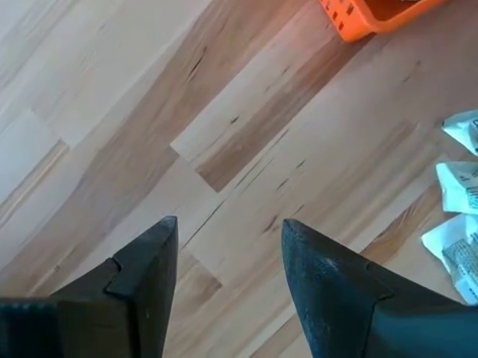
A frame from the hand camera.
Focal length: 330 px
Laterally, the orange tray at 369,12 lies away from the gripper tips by 2.5 inches right.
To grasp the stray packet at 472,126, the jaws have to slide right.
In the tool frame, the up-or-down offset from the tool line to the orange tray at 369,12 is 3.0 inches up.
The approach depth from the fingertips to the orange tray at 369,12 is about 2.5 inches.
